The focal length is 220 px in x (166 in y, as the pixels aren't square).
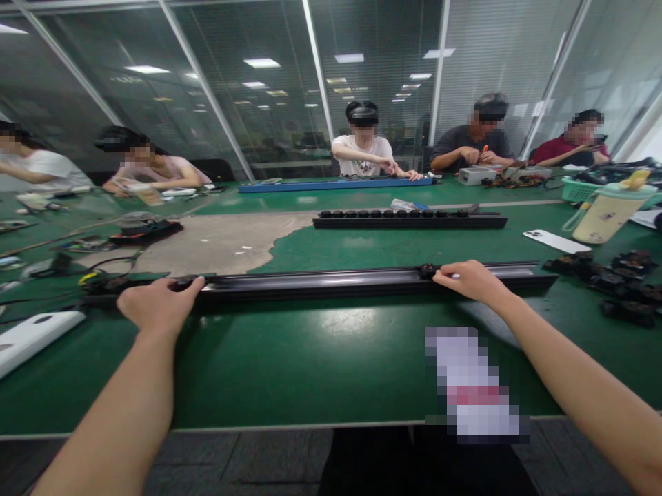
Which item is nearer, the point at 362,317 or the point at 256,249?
the point at 362,317

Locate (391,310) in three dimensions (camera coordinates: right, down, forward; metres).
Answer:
(0.107, 0.148, 0.367)

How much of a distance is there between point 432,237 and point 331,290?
1.252 ft

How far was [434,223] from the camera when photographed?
2.169 ft

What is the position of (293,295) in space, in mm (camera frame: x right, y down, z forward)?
(-72, 127, 455)

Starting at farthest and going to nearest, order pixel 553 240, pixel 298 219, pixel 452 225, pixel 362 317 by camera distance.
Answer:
1. pixel 298 219
2. pixel 452 225
3. pixel 553 240
4. pixel 362 317

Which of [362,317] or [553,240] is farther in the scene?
[553,240]

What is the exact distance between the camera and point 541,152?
155.9 cm

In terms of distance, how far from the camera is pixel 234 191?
58.71 inches

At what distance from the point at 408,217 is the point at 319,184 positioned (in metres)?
0.737

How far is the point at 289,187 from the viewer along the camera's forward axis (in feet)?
4.305

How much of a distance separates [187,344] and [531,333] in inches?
20.04

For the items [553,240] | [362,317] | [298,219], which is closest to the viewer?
[362,317]

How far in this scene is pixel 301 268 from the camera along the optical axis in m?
0.548

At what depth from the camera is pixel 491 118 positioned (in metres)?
1.131

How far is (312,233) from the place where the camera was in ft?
2.446

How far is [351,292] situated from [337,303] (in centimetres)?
3.8

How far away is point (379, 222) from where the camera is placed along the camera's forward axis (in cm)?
70.9

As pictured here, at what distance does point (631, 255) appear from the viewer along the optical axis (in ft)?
1.104

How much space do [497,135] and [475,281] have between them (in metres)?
1.608

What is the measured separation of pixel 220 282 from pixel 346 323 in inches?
11.89

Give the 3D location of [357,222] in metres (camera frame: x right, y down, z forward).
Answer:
(0.092, -0.113, 0.733)
